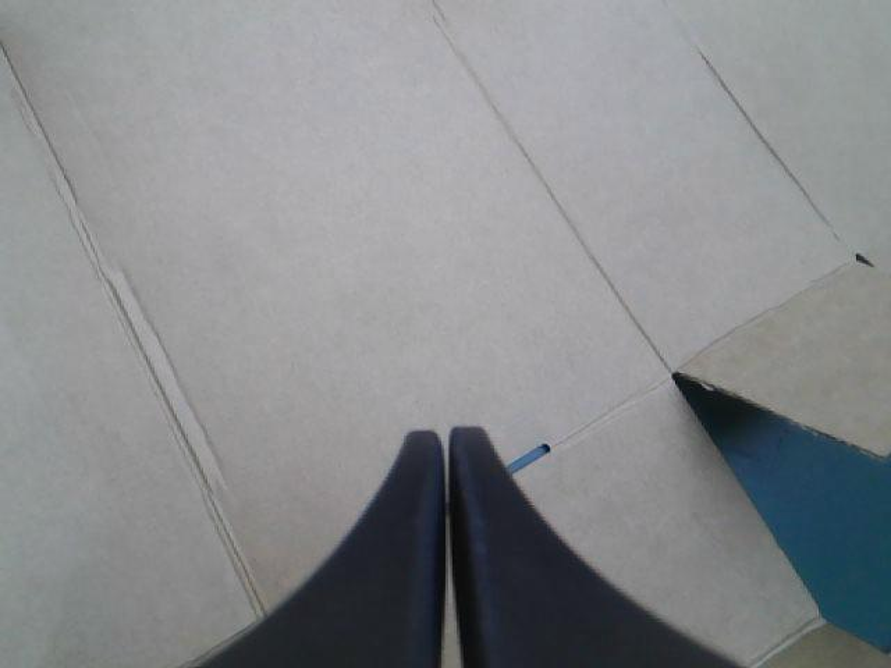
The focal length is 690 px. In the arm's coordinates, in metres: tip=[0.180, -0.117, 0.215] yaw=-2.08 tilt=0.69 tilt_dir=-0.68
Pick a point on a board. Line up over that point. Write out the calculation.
Board: at (350, 209)
Going straight down, the gripper lands at: (395, 506)
Error right in the picture ≈ -0.018 m
Error up in the picture ≈ 0.122 m
Picture right, in the arm's axes = (cos(yaw), sin(yaw)) = (cos(-2.08), sin(-2.08)) = (-0.487, -0.873)
Picture up, in the arm's axes = (-sin(yaw), cos(yaw)) = (0.873, -0.487)
Move = error right × picture right + error up × picture up = -0.018 × (-0.487, -0.873) + 0.122 × (0.873, -0.487) = (0.115, -0.044) m
New position = tip + move = (0.180, -0.117) + (0.115, -0.044) = (0.295, -0.161) m
Length of the move = √(0.115² + (-0.044)²) = 0.123 m
Lined up before moving (within 0.02 m)? 0.123 ≥ 0.02, so no
